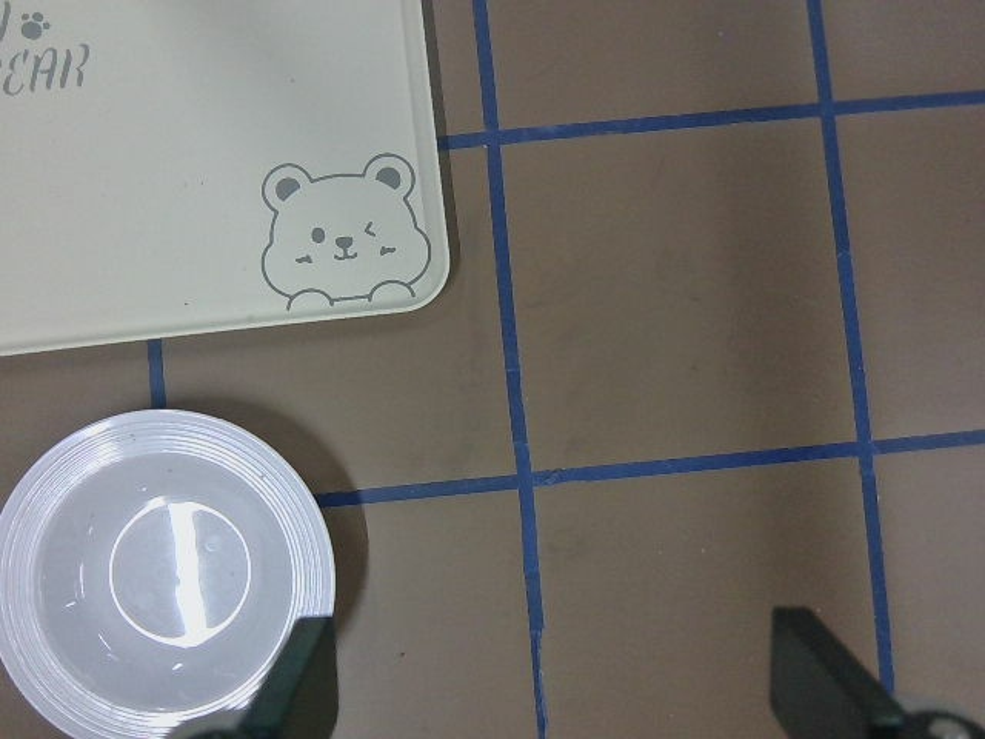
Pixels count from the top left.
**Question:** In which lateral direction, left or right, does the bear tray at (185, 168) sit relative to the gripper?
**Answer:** left

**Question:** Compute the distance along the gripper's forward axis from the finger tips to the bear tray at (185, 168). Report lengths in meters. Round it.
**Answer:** 0.35 meters

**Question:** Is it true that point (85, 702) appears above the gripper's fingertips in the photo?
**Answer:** no

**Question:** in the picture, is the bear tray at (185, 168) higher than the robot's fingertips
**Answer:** yes

